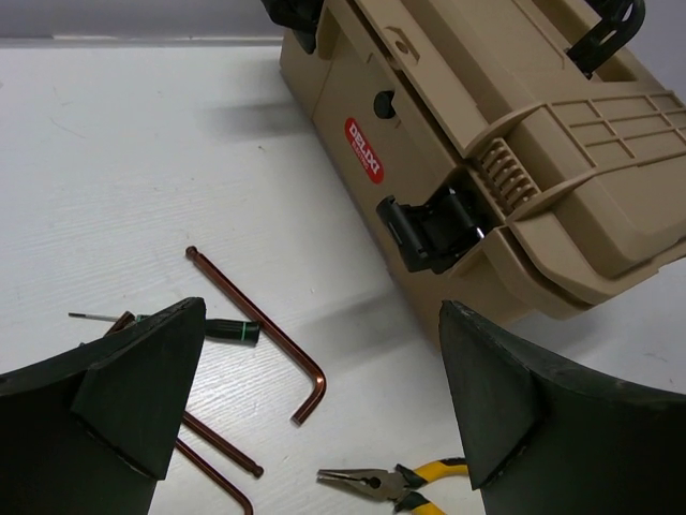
### Looking from the bottom of the picture upward, is the black latch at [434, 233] seen earlier than the plier handle? Answer in JSON.
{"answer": "no"}

### Which direction, right or left, do you sweep the plier handle to get it closer to the gripper, as the camera sees it? Answer in JSON.
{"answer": "left"}

